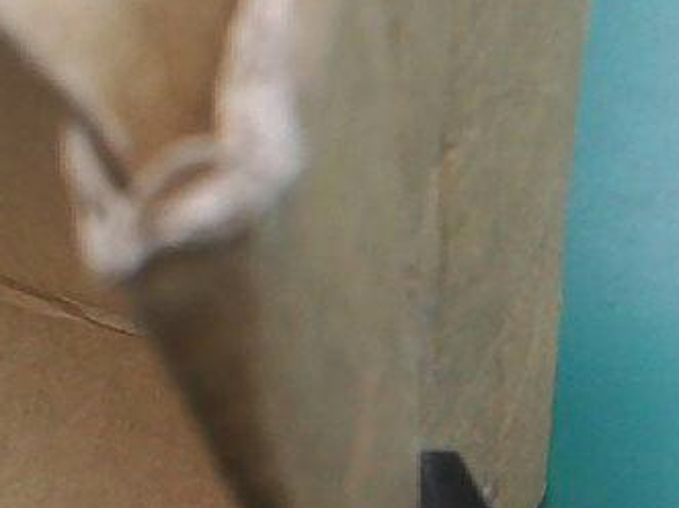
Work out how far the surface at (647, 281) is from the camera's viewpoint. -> Estimated at 23.0cm.
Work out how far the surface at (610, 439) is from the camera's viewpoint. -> Estimated at 22.2cm.
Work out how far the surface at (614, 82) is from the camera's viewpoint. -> Estimated at 25.1cm.
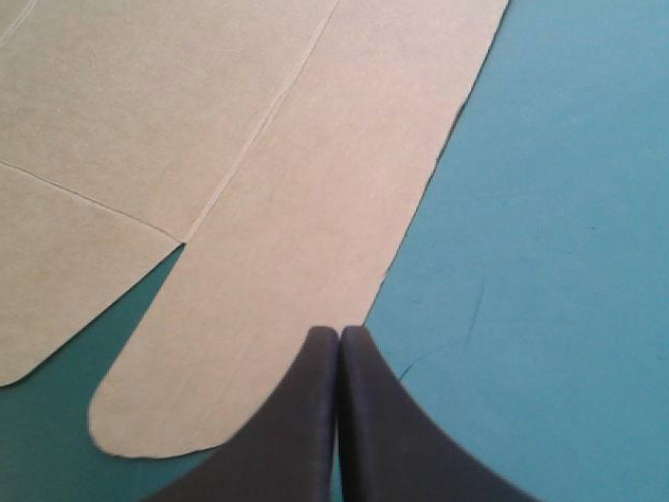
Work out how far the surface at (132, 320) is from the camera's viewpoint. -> Estimated at 23.5cm.
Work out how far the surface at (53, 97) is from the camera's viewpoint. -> Estimated at 28.9cm.
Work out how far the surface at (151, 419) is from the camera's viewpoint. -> Estimated at 21.9cm.
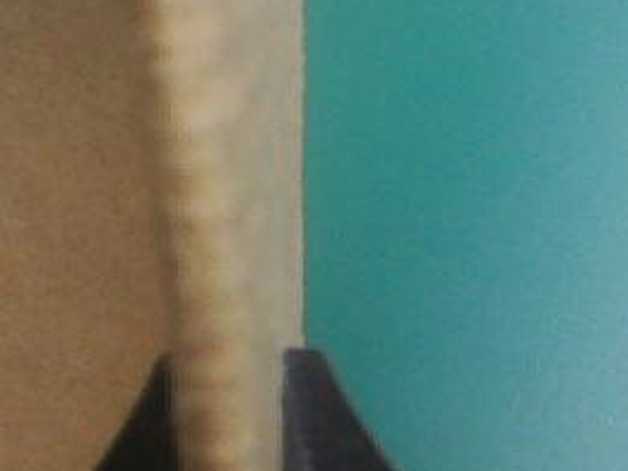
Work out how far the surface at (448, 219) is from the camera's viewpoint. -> Estimated at 47.6cm.
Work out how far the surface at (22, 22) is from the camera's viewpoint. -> Estimated at 18.6cm.
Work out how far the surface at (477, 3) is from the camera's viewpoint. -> Estimated at 52.2cm.
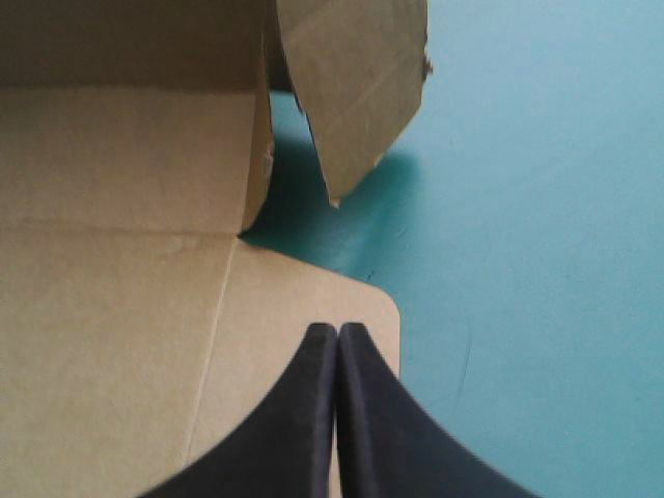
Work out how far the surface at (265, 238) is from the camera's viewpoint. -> Estimated at 28.5cm.
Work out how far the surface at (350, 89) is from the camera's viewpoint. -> Estimated at 21.9cm.
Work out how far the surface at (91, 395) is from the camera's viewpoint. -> Estimated at 25.1cm.
